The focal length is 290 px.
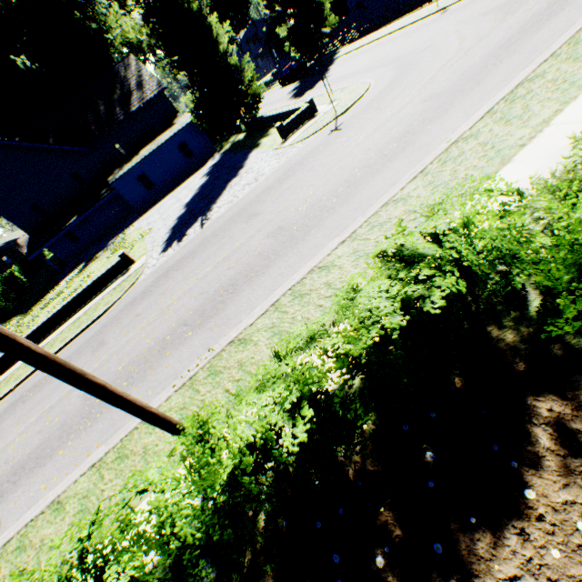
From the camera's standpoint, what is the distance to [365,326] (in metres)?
3.23

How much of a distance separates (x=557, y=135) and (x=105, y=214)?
122 feet

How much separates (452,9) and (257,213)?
19692mm

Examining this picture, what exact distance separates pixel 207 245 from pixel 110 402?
9.75 meters

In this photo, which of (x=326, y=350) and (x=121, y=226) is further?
(x=121, y=226)

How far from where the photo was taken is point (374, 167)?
31.7ft

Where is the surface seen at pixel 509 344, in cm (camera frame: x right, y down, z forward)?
(304, 74, 405)

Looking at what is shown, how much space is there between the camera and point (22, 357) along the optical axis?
10.5ft

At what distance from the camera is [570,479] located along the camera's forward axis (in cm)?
294

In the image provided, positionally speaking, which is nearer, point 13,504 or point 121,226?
point 13,504

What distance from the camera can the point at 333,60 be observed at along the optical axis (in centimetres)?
3044

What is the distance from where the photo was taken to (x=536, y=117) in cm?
686

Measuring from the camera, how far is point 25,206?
95.1ft

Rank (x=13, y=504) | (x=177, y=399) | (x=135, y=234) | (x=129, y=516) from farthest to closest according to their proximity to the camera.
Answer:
(x=135, y=234)
(x=13, y=504)
(x=177, y=399)
(x=129, y=516)

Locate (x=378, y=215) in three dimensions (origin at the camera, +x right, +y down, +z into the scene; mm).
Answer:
(2275, -1968, 7543)

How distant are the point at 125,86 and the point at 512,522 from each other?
4163cm

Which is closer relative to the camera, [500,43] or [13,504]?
[13,504]

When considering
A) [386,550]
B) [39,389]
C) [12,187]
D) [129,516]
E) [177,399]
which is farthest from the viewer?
[12,187]

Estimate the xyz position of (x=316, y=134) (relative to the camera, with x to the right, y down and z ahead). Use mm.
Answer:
(1390, -8410, 15602)

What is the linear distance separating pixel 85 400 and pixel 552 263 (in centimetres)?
1169

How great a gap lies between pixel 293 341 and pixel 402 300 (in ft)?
4.64

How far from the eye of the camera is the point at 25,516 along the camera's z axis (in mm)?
6992

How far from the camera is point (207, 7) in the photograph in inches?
848
